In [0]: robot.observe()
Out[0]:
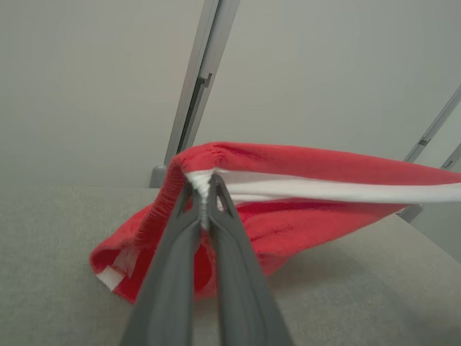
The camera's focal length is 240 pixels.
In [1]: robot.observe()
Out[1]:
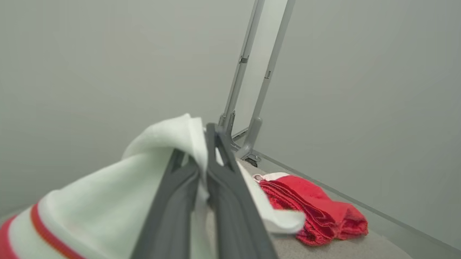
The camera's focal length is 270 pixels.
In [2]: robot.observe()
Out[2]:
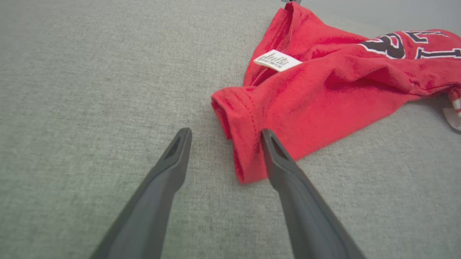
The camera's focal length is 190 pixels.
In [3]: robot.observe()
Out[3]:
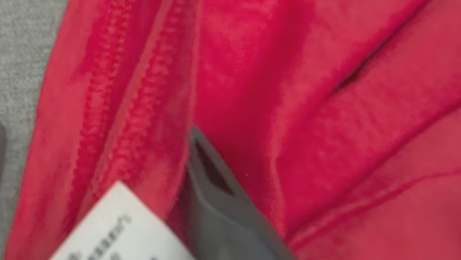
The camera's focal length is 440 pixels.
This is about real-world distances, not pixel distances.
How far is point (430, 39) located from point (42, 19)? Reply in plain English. distance from point (430, 39) to point (42, 19) is roughly 10.0 cm
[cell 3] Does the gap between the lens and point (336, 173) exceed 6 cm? Yep
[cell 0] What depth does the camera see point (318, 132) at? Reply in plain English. In camera coordinates, point (318, 132) has a depth of 73.9 cm.
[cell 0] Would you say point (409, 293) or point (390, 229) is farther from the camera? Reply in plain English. Of point (409, 293) and point (390, 229), the one farther from the camera is point (390, 229).
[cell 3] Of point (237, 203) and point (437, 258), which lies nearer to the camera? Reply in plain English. For point (237, 203) versus point (437, 258), closer to the camera is point (237, 203).
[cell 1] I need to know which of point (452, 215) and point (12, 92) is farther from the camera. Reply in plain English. Seen from the camera, of point (452, 215) and point (12, 92) the further one is point (452, 215).
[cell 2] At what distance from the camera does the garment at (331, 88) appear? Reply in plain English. The garment at (331, 88) appears at a camera distance of 15.7 cm.
